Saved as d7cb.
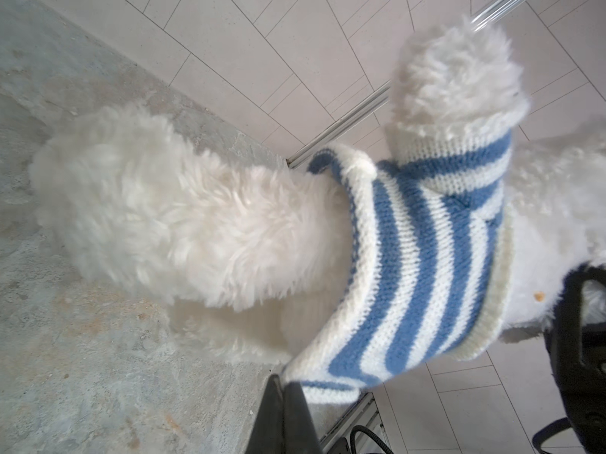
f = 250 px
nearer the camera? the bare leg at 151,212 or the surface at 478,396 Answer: the bare leg at 151,212
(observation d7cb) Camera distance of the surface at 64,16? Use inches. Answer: 16 in
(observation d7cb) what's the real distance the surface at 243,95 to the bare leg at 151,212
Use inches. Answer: 26 in
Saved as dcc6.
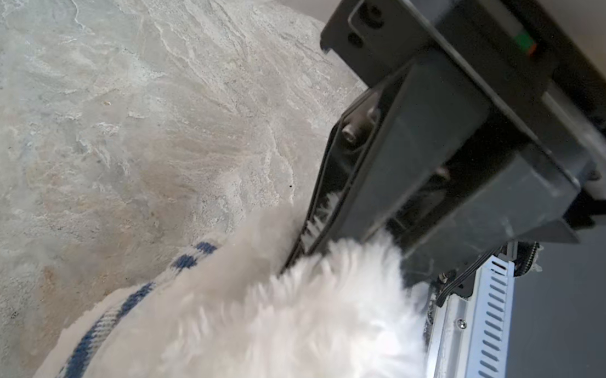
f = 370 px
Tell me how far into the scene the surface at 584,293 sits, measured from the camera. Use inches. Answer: 19 in
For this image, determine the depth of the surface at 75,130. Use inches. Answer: 17 in
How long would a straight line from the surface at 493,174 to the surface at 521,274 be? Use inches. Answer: 18 in
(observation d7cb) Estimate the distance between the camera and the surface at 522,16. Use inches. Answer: 26 in
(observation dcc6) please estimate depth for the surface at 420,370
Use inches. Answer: 3 in
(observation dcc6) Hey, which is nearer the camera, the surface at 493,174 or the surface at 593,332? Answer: the surface at 493,174
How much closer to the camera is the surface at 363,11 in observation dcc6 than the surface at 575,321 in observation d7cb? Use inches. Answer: 2 in
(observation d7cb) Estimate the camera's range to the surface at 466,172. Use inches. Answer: 4 in
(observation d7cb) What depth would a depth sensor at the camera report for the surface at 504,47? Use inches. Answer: 4 in
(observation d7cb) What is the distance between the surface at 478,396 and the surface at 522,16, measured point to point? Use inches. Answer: 33 in
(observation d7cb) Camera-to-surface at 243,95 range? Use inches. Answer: 25 in
